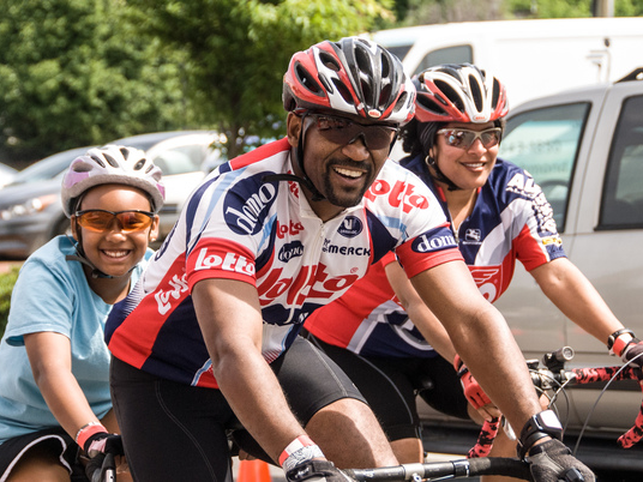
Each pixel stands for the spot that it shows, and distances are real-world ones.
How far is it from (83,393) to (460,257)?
4.35 ft

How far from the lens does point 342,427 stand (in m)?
2.68

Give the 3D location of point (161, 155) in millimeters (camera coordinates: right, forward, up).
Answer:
(-2290, 13452, 1226)

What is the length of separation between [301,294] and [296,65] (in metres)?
0.67

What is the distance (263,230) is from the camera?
2.52 metres

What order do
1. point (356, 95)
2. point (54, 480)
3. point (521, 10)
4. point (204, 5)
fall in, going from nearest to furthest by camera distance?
point (356, 95) < point (54, 480) < point (204, 5) < point (521, 10)

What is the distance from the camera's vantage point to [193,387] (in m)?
2.80

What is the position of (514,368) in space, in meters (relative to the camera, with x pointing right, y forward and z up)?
(0.54, 2.60, -0.36)

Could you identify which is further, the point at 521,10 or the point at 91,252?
the point at 521,10

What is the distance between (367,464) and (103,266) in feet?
4.08

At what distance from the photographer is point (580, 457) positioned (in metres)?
4.52

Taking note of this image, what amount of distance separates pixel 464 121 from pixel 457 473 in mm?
1836

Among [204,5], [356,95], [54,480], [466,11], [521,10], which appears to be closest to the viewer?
[356,95]

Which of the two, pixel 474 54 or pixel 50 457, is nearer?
pixel 50 457

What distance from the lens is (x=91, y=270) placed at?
3351mm

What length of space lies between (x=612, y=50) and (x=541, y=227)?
6254 mm

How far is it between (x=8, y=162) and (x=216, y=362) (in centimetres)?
3813

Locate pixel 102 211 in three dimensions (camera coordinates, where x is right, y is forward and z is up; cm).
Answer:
(-78, 335, 10)

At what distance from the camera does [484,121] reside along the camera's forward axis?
3.72 m

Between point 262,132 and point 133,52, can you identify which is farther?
point 133,52

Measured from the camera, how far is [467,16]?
30910 mm

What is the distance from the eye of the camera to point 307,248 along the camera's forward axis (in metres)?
2.66

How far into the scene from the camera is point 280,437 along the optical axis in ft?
7.00
